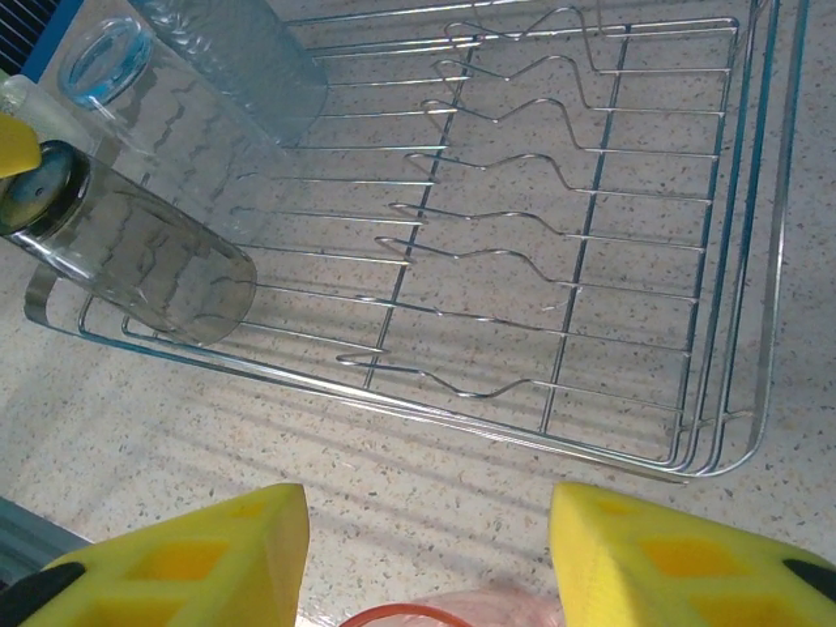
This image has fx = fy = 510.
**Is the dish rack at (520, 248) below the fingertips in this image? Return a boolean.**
False

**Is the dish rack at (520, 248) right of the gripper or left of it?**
Right

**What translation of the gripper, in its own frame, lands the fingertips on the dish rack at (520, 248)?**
Right by 64 millimeters, down by 36 millimeters, forward by 257 millimeters

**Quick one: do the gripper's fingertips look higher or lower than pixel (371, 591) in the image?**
Higher

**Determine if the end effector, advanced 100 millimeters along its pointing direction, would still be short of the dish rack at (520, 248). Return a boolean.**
True

